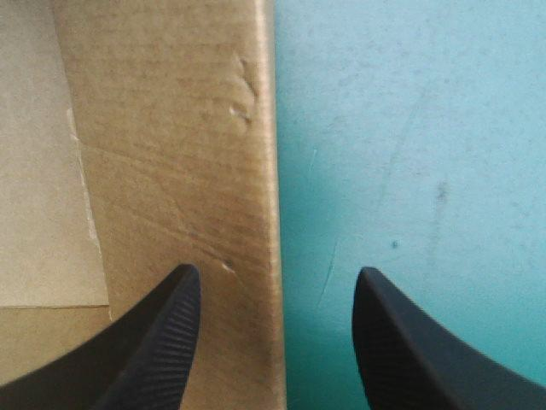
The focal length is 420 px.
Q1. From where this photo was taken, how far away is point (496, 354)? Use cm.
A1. The z-distance from the camera to point (496, 354) is 23.8 cm.

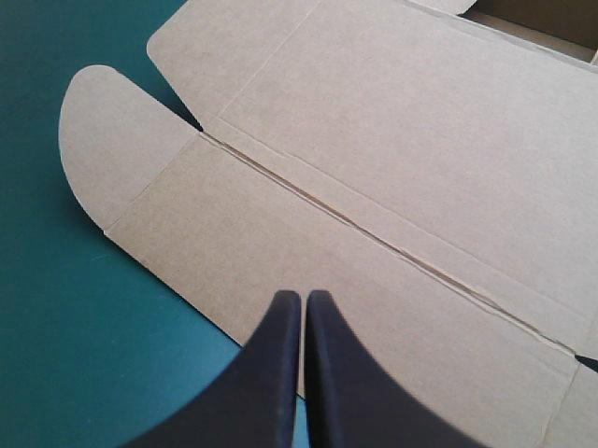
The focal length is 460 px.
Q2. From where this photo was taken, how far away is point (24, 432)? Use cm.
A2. The z-distance from the camera to point (24, 432) is 23.6 cm.

